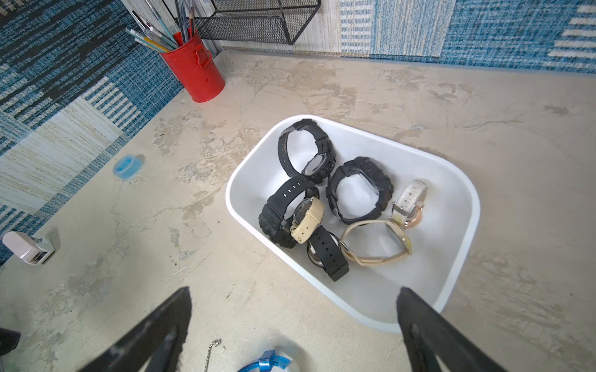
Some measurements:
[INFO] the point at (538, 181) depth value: 0.239 metres
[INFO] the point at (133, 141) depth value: 0.511 metres
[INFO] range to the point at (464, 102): 0.320 metres
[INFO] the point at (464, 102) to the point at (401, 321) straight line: 0.357 metres
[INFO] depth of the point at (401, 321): 0.093 metres
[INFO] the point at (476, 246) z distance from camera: 0.222 metres
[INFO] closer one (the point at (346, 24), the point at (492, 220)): The point at (492, 220)
